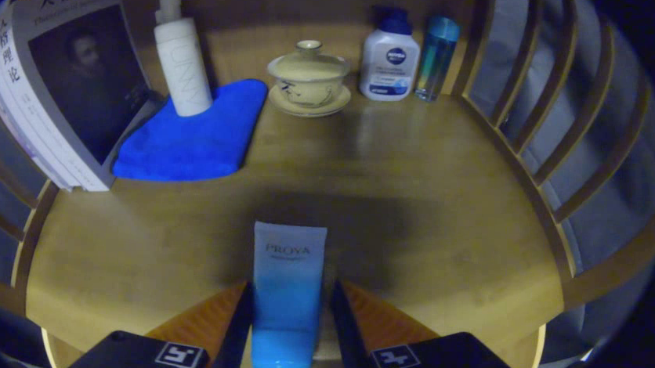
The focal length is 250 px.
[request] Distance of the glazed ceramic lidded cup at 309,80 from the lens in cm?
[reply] 20.0 cm
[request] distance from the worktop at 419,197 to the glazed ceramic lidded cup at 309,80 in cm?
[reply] 14.5 cm
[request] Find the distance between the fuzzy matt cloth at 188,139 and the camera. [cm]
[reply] 19.9 cm
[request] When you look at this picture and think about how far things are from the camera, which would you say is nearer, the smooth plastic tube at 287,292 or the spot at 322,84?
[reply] the smooth plastic tube at 287,292
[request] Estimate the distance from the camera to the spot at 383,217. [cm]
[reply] 18.0 cm
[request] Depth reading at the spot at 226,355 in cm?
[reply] 6.6 cm
